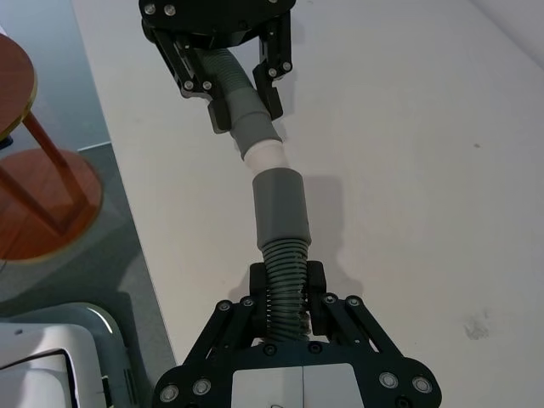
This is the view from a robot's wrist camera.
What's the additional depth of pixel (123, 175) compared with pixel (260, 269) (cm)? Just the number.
11.3
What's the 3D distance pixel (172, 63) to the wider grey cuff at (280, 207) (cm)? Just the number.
10.1
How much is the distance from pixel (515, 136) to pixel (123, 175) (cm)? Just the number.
36.5
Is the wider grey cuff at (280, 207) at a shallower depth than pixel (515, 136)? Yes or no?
yes
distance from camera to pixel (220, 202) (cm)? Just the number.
26.4
